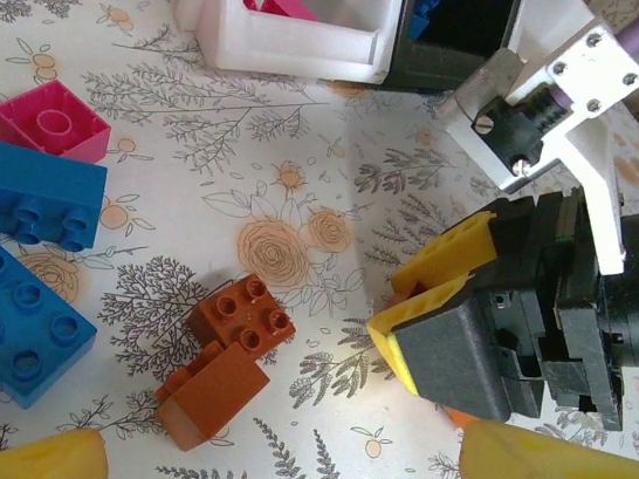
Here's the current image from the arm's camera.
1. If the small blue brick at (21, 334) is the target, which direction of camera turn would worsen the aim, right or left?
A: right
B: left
A
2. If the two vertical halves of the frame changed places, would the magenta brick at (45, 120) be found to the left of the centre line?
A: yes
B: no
B
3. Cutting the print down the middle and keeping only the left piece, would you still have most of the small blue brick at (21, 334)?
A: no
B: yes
B
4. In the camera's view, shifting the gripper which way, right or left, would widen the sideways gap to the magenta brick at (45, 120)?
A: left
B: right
B
